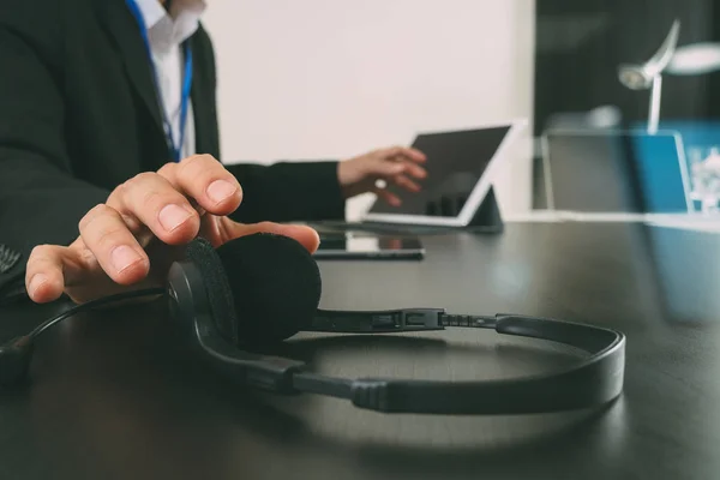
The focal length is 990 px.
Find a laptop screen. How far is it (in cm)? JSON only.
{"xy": [616, 172], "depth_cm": 206.0}
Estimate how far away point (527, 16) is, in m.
2.86
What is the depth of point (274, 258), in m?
0.78
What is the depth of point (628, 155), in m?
2.09
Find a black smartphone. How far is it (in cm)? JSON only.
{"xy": [369, 247], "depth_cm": 116.4}
